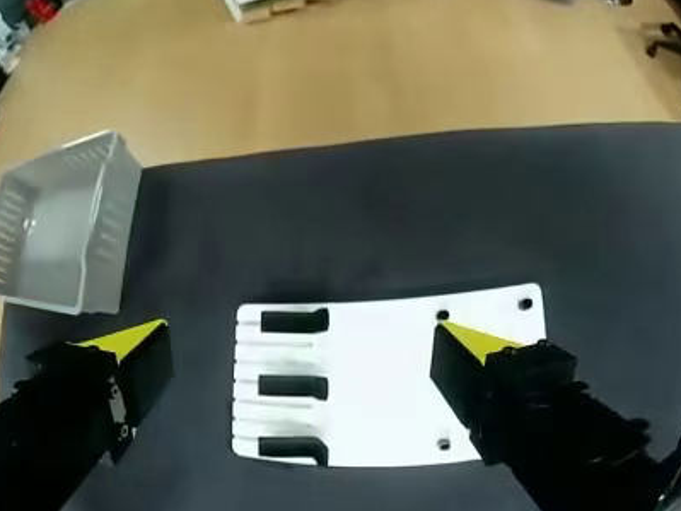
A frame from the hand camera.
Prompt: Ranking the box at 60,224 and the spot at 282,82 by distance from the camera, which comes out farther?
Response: The spot at 282,82

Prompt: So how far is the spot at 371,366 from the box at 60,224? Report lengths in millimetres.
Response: 534 millimetres

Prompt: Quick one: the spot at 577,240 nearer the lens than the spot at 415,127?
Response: Yes

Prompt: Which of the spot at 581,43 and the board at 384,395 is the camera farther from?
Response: The spot at 581,43

